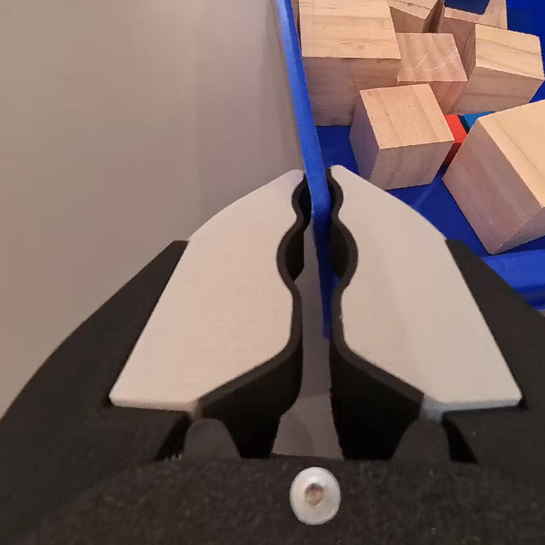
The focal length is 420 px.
- whether the spot at pixel 73,168 is farther from the viewer than the spot at pixel 230,335
Answer yes or no.
- yes
- whether the spot at pixel 329,131 is farther from the viewer than the spot at pixel 112,13
Answer yes or no.
- no
- Tell me how far into the scene the spot at pixel 17,398 sits, measured from the camera. Roughly is fine.
- Around 7 cm.
- What's the distance from my viewpoint to the spot at pixel 337,349? Roughly is fine.
- Close to 7 cm.
- Camera distance of the spot at pixel 235,343? Roughly is fine.
- I'd say 8 cm.
- Give me the direct distance from the spot at pixel 337,349 to the spot at pixel 73,168. Roughly is fine.
- Roughly 21 cm.
